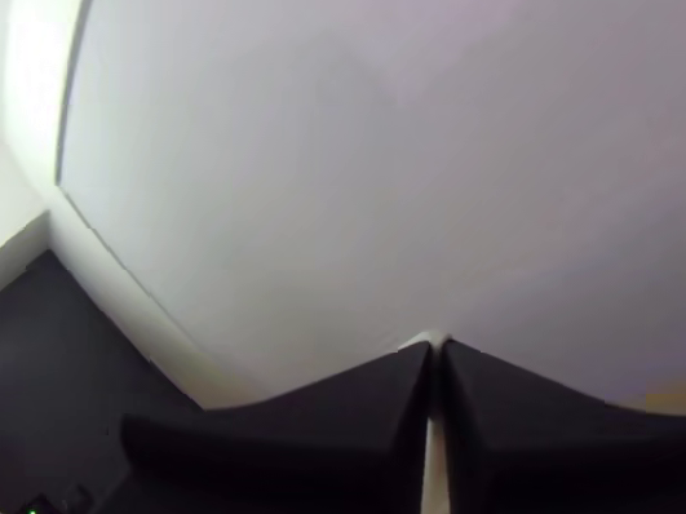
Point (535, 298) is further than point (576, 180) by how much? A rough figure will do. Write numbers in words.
six inches
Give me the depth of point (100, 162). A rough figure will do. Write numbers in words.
forty-one inches
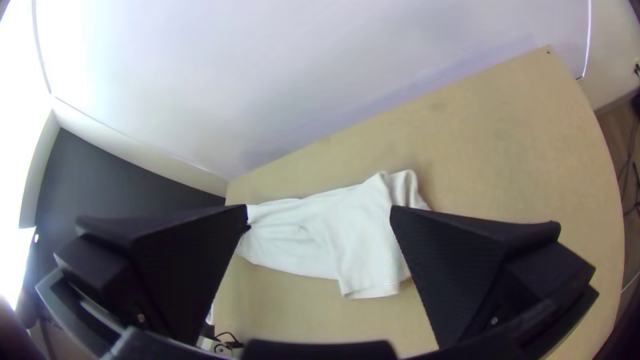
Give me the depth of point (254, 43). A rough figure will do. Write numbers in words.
nineteen inches
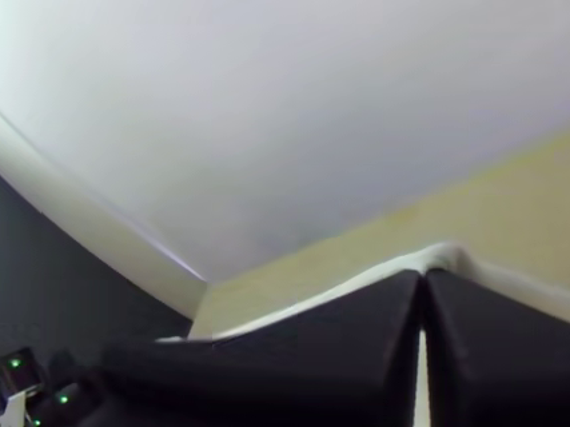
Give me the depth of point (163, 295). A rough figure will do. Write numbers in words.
seventy inches
